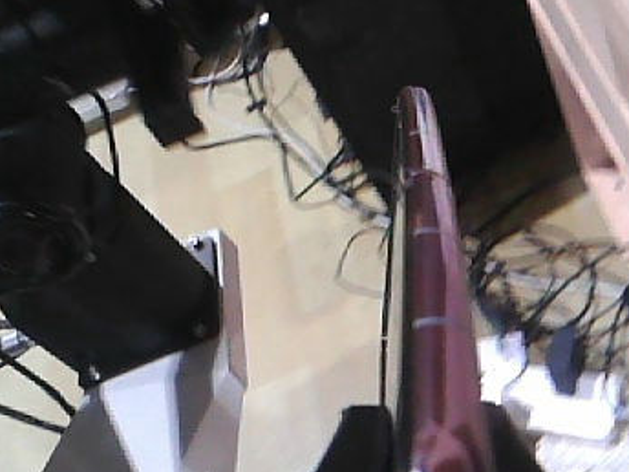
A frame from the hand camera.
### From the camera, how far is pixel x=459, y=152 in centimetres? A rough figure will do. Just the number.
151

### Tell me the distance between the camera and pixel x=580, y=429. In centimetres, please. A rough figure will do. Just the number.
122

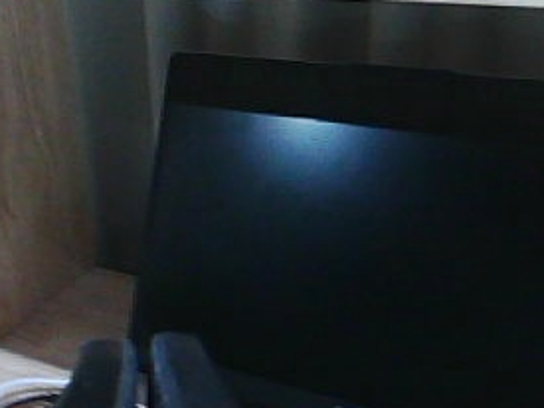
### From the camera, how far is pixel x=355, y=315 in centimetres? A rough figure will do. Just the number.
57

### Tell me the distance between the camera and pixel x=398, y=290. In centimetres, please. A rough figure will do. Just the number.
56

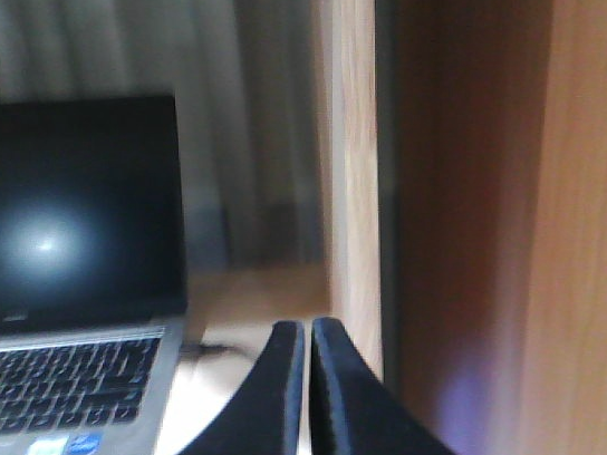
### From the camera, how far is pixel x=533, y=180 in centimetres? A rough figure will do. Just the number.
37

### Tell me the distance between the camera and pixel x=530, y=209. In centimetres, please. A rough figure will do. Just the number.
37

